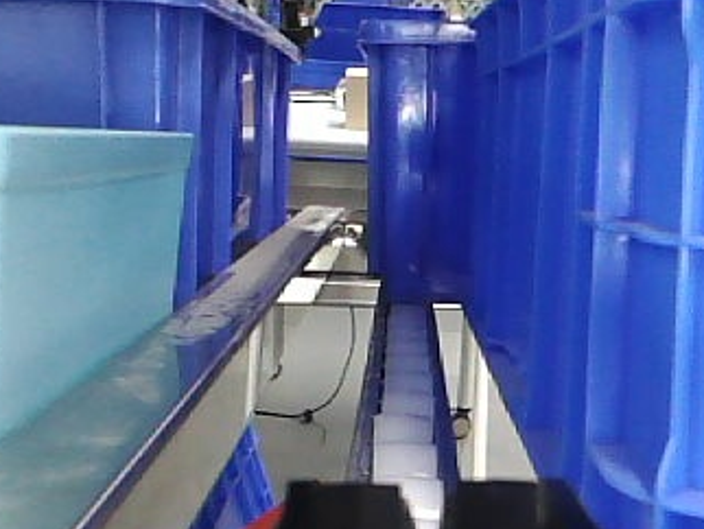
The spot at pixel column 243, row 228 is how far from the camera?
28.8 inches
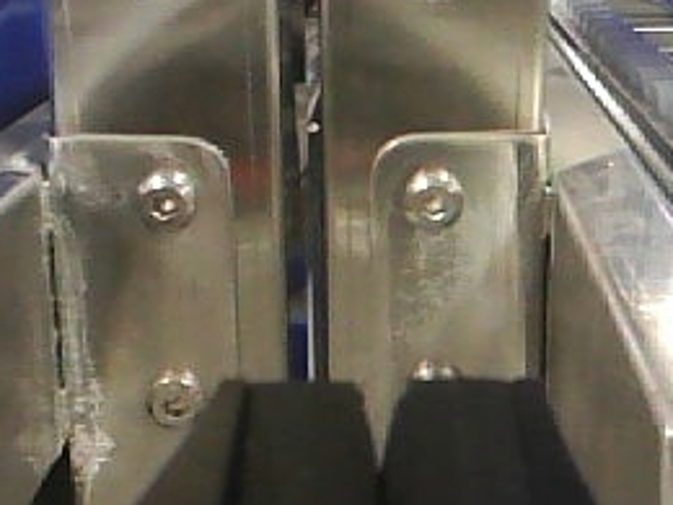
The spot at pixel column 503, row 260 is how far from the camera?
10.7 inches
